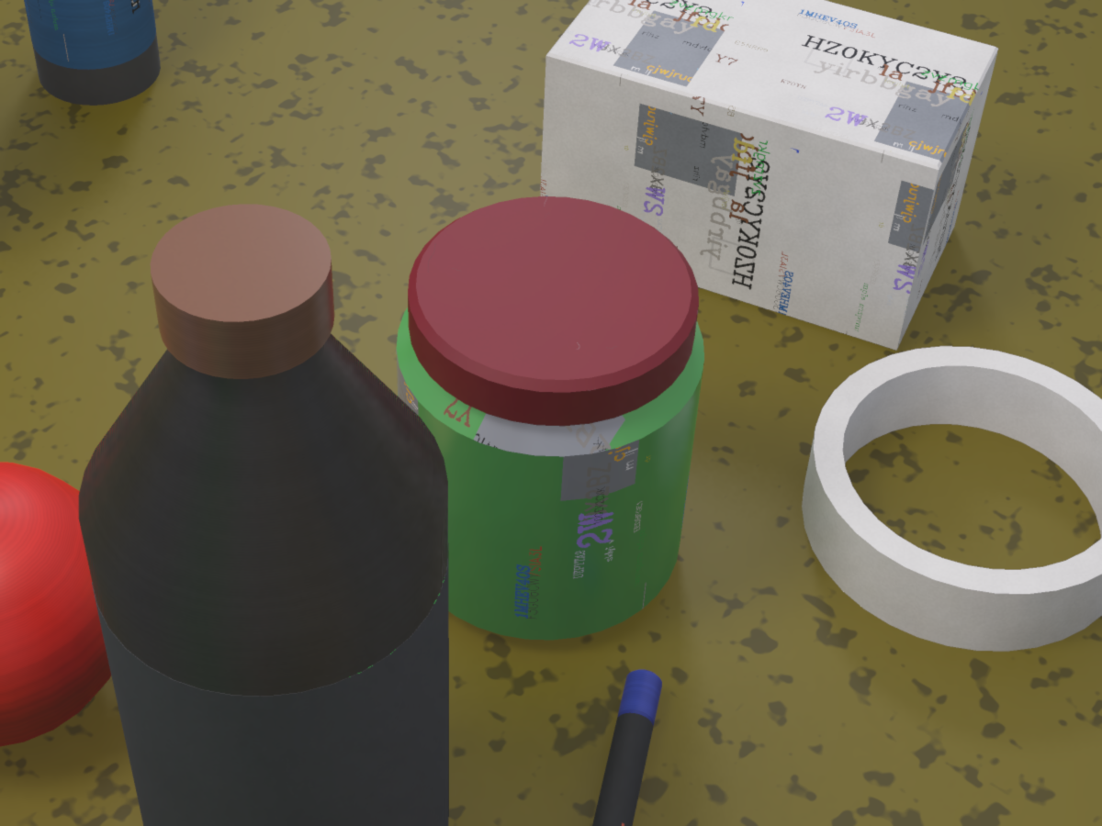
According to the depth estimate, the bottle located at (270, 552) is 32.9 centimeters from the camera.
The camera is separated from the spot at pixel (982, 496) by 53.9 centimeters.
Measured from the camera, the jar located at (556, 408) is 43.3 centimeters away.
